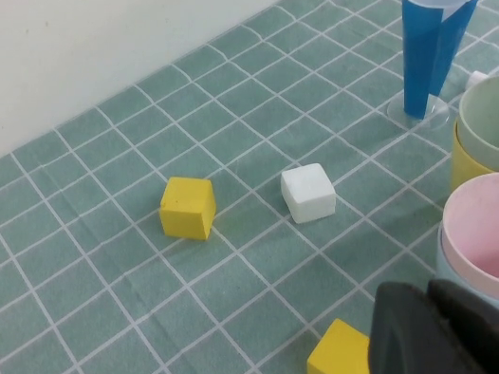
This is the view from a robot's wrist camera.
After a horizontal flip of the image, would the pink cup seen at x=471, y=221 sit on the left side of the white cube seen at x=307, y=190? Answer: yes
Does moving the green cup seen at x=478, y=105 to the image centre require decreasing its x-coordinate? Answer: yes
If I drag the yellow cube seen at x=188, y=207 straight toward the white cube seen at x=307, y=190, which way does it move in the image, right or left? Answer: right
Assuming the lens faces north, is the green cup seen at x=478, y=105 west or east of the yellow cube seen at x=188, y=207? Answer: east
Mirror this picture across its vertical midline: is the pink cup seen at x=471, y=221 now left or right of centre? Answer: left
